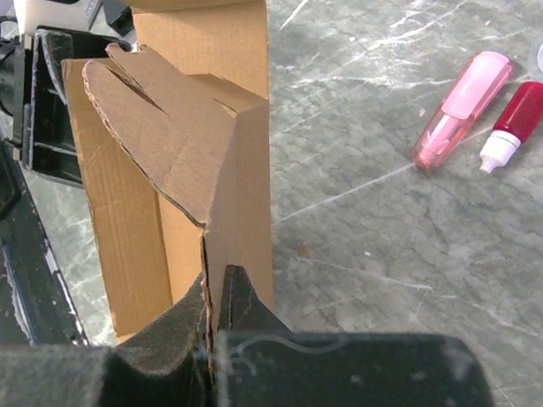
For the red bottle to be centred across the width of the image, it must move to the left.
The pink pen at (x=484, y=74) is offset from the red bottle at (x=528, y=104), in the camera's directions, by 0.6 inches left, 1.0 inches up and 0.8 inches forward.
